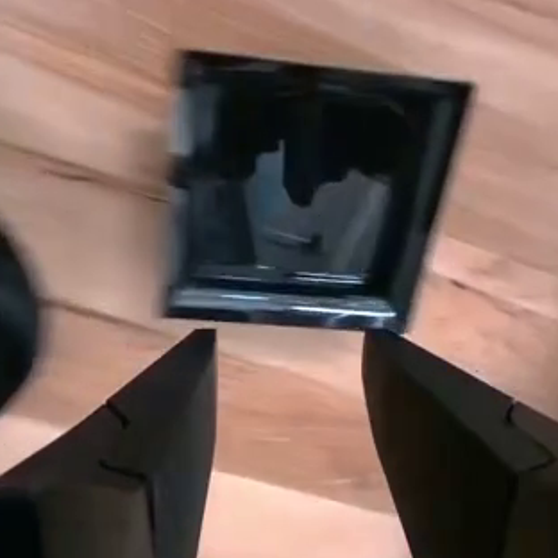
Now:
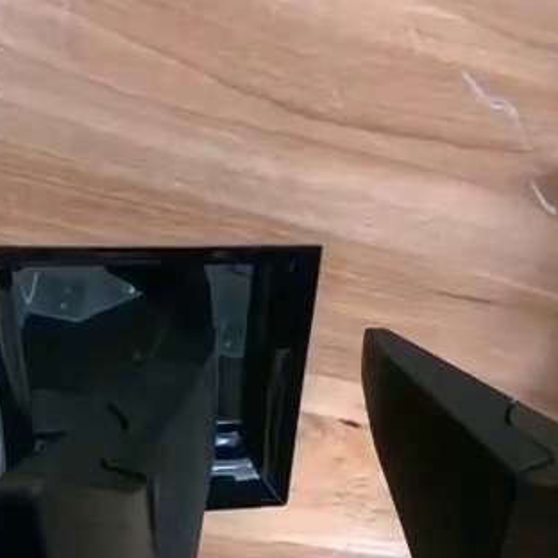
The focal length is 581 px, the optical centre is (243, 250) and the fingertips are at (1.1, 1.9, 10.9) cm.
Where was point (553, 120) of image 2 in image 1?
out of view
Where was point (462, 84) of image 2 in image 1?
out of view
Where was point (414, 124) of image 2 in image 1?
[551, 4]
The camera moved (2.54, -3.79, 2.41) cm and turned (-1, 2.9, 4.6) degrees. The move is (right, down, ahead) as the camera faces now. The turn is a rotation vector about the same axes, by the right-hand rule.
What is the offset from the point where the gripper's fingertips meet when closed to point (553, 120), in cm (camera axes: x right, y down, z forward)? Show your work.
In image 1: out of view, so can't triangulate
Depth ≈ 10.6 cm
Right of the camera = (x - centre x) · depth / focal length = (553 - 243) · 10.6 / 581 = 5.7 cm
Down from the camera = (y - centre y) · depth / focal length = (120 - 250) · 10.6 / 581 = -2.4 cm
Offset = (right, down, depth) - fingertips = (5.7, -2.4, 10.6) - (1.1, 1.9, 10.9) = (4.6, -4.3, -0.3) cm
Between the fingers? no
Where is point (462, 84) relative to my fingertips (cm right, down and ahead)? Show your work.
In image 1: out of view, so can't triangulate
Depth ≈ 10.0 cm
Right of the camera = (x - centre x) · depth / focal length = (462 - 243) · 10.0 / 581 = 3.8 cm
Down from the camera = (y - centre y) · depth / focal length = (84 - 250) · 10.0 / 581 = -2.9 cm
Offset = (right, down, depth) - fingertips = (3.8, -2.9, 10.0) - (1.1, 1.9, 10.9) = (2.7, -4.8, -0.9) cm
Between the fingers? no
